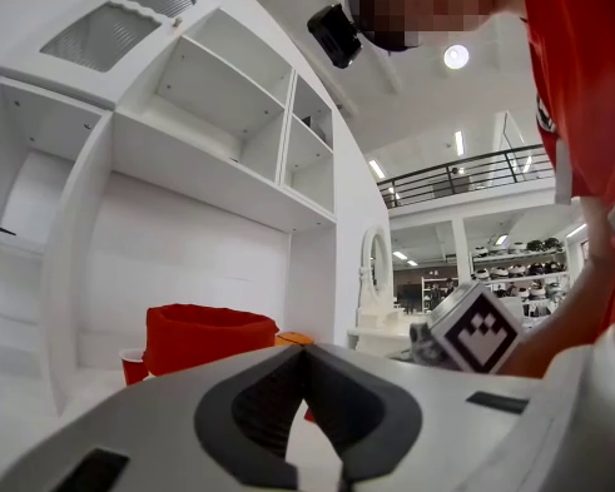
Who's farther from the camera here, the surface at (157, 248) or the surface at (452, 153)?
The surface at (452, 153).
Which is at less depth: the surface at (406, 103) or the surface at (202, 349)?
The surface at (202, 349).
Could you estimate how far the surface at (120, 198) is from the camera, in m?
About 0.349 m.
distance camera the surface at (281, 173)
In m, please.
About 0.497 m.
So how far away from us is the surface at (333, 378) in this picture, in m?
About 0.077 m.
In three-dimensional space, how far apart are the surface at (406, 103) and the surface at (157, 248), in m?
About 4.225 m.
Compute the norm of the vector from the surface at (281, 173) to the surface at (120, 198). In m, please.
About 0.435 m.
